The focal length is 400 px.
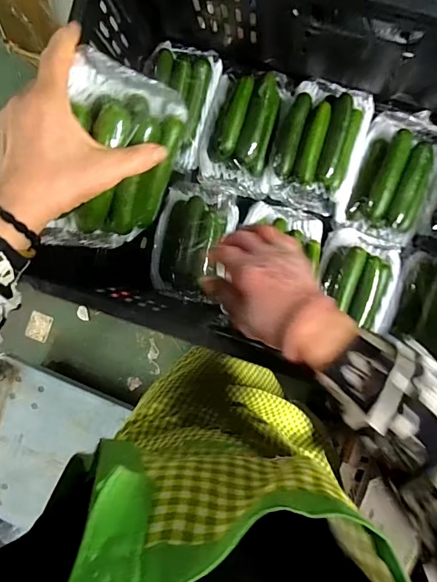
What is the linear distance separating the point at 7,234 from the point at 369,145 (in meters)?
0.482

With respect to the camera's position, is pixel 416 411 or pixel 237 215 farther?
pixel 237 215

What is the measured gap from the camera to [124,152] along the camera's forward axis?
1.056 ft

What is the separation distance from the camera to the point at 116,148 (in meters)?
0.320

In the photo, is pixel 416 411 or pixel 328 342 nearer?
pixel 416 411

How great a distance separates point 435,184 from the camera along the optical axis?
0.556 meters

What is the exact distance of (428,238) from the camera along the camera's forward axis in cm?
58.2

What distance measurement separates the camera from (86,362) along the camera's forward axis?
4.310 feet

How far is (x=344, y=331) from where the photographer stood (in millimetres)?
337

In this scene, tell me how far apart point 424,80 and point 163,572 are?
560mm

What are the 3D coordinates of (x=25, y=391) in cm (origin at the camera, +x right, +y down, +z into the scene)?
(-56.9, 29.4, 117.4)

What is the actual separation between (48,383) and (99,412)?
17.1 cm

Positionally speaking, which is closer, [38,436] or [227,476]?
[227,476]

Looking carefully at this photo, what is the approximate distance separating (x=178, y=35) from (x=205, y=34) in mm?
45

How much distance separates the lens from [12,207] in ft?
0.918

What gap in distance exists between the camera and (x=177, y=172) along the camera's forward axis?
613 mm

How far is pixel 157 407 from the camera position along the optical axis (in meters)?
0.515

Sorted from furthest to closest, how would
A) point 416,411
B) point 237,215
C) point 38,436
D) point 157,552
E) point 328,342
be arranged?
point 38,436
point 237,215
point 328,342
point 416,411
point 157,552

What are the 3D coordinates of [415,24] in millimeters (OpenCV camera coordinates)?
(203, -274, 407)

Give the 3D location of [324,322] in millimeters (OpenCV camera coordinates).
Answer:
(90, 27, 339)

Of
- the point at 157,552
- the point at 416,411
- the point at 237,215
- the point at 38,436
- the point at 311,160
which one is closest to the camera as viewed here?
the point at 157,552

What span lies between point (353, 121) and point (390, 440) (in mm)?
439

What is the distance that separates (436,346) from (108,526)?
517 millimetres
